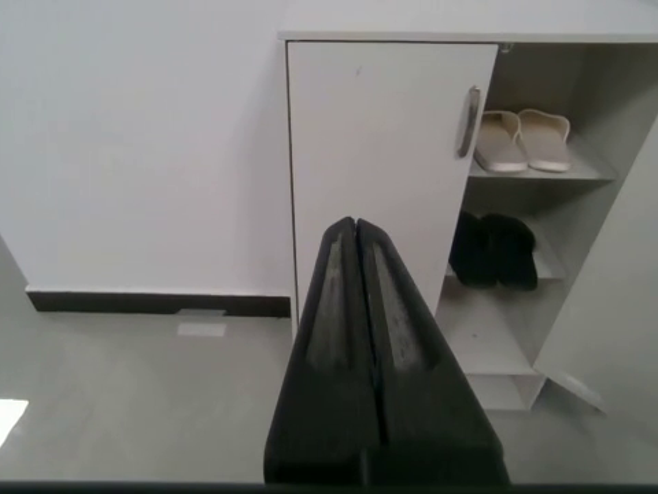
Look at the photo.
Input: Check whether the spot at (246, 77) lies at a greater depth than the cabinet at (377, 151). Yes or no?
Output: yes
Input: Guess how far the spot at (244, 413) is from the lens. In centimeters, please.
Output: Roughly 85.1 centimeters from the viewpoint.
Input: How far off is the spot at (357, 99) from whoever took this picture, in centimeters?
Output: I'd estimate 49.9 centimeters.
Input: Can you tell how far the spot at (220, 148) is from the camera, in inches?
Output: Approximately 29.5 inches.
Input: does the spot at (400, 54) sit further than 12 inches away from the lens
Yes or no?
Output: yes
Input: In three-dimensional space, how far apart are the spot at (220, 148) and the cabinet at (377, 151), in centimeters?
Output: Around 32.2 centimeters, point to point.
